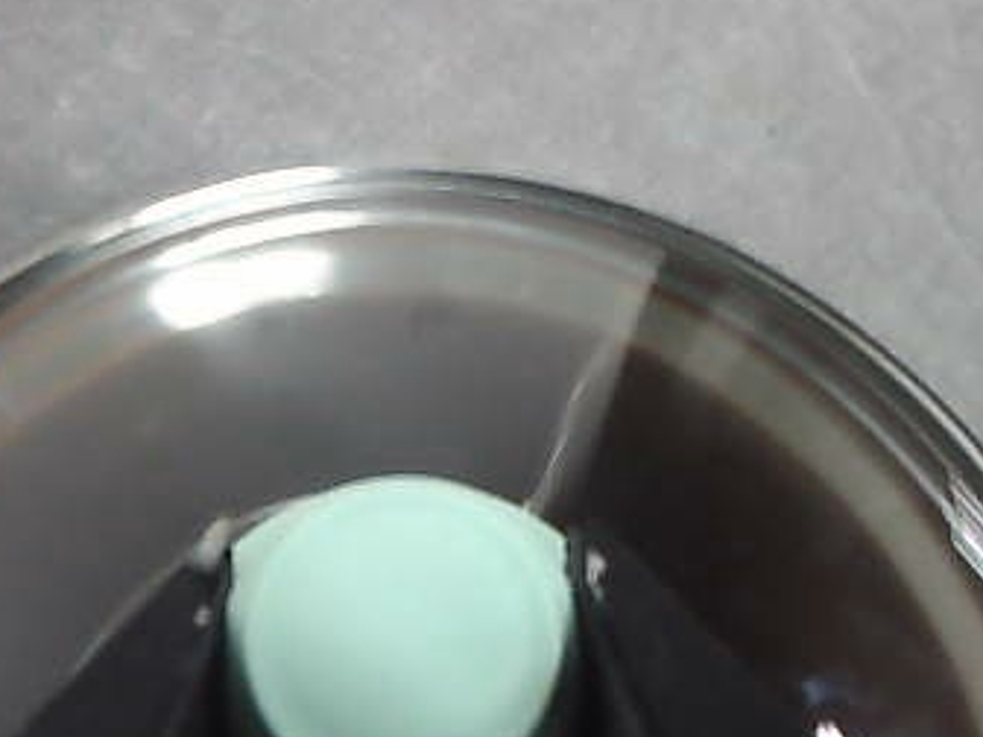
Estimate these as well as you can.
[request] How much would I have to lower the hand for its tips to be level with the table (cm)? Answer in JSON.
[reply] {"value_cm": 17.2}
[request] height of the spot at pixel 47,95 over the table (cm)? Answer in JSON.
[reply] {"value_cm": 0.0}
